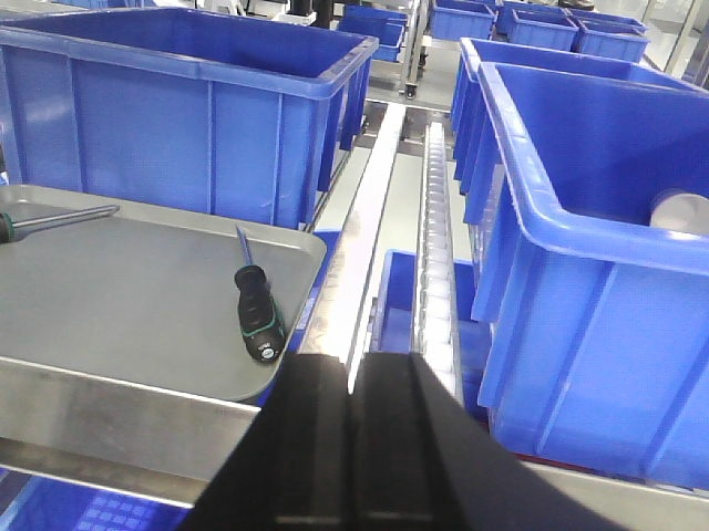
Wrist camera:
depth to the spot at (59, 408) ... 32.8 cm.
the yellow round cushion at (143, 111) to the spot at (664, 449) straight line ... Not found.
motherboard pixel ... Motherboard not visible.
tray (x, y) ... (112, 298)
